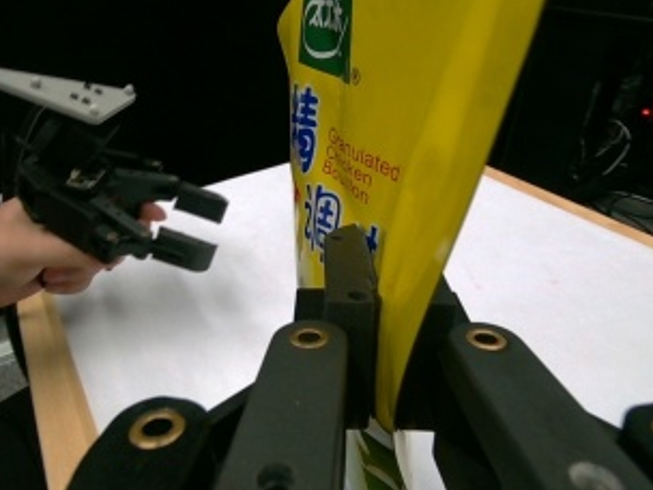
> Quick one: depth of point [383, 338]?
~8 cm.
> How far into the scene is point [267, 267], counting from the camera?
~45 cm.
> What depth does the camera see point [59, 418] at?
~32 cm.
> Of point [153, 271] and point [398, 142], which is a longer way from the camera?
Point [153, 271].
> Is point [11, 381] at less than 200 cm from the camera?
Yes.
> Distance of point [41, 243] from the lens?
~31 cm.
